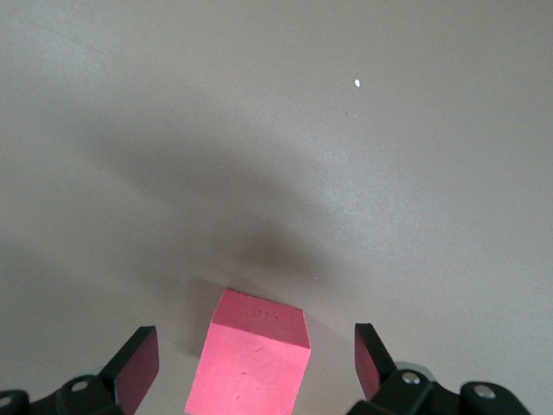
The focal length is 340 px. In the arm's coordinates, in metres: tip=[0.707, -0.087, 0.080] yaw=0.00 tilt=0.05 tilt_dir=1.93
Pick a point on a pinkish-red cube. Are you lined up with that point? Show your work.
Pinkish-red cube: pixel (251, 363)
Going straight down, the gripper lands at: (264, 281)
Gap right in the picture ~ -0.006 m
Gap up in the picture ~ -0.032 m
Picture right, in the arm's axes = (cos(yaw), sin(yaw)) = (cos(0.00), sin(0.00)) = (1.000, 0.000)
Picture up, in the arm's axes = (-sin(yaw), cos(yaw)) = (0.000, 1.000)
Move = gap right * picture right + gap up * picture up = -0.006 * (1.000, 0.000) + (-0.032) * (0.000, 1.000) = (-0.006, -0.032) m
Target = tip + move = (0.707, -0.087) + (-0.006, -0.032) = (0.701, -0.119) m
Length of the move = sqrt((-0.006)**2 + (-0.032)**2) = 0.033 m
Lined up (within 0.02 m)? 0.033 >= 0.02, so no
